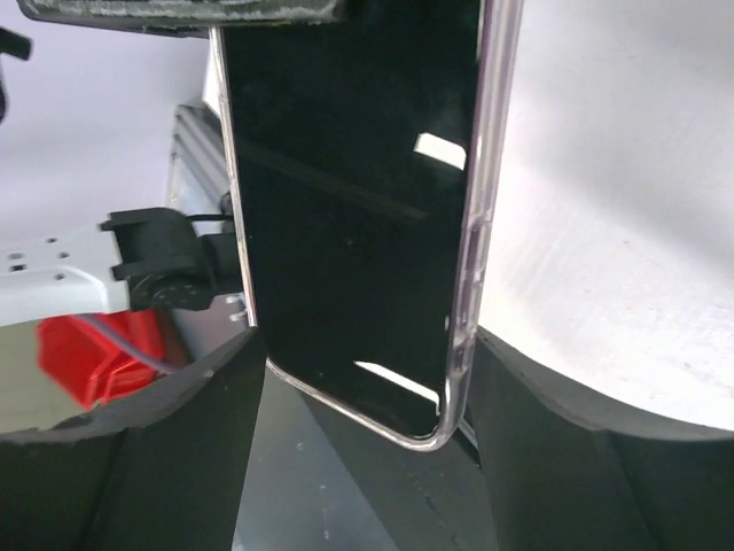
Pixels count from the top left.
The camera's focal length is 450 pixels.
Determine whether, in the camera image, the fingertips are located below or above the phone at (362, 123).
below
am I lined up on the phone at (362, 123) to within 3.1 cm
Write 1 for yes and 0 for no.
0
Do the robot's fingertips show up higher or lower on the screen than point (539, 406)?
higher
